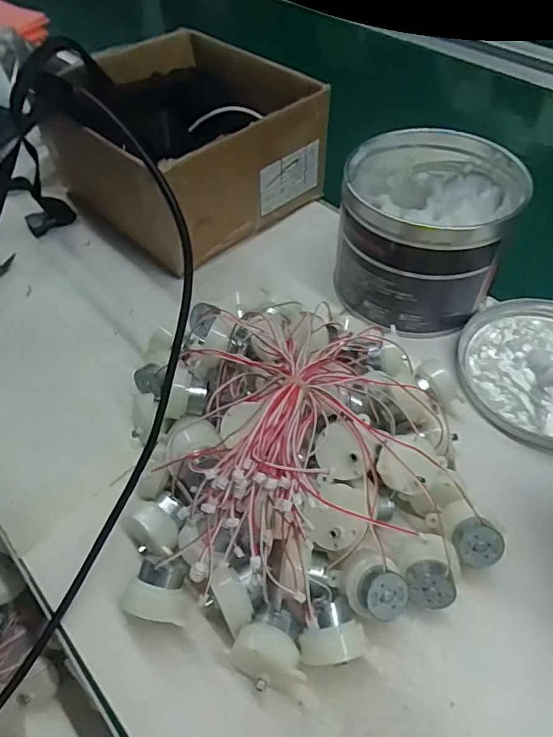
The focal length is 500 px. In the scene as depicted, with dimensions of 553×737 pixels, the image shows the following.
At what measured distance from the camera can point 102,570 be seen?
27.8cm

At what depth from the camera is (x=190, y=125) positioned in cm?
48.9

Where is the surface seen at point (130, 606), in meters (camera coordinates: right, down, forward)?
(-0.075, 0.122, 0.256)

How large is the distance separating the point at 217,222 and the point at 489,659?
1.175 ft

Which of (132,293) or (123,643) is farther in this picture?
(132,293)

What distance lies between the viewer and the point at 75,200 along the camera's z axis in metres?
0.515

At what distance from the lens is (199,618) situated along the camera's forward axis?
267 mm

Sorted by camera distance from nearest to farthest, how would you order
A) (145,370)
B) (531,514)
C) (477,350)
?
(531,514), (145,370), (477,350)

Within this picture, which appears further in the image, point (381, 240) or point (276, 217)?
point (276, 217)

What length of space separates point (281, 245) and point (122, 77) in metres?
0.229

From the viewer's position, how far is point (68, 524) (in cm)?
30.6

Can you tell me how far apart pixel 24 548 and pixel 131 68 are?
450mm

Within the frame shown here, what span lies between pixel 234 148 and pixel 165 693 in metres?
0.364

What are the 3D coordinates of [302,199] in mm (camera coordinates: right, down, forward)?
(26, -166, 488)

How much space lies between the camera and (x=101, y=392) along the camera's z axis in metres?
0.368

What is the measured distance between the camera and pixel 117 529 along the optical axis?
28.4 centimetres

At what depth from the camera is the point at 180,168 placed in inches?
14.36

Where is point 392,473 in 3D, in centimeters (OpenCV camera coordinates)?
(6.3, 5.7, 27.2)

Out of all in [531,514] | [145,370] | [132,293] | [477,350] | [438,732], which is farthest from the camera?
[132,293]

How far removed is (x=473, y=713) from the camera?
242 mm

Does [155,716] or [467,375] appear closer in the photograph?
[155,716]

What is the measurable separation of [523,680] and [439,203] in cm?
34.5

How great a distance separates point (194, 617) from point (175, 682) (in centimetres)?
3.0
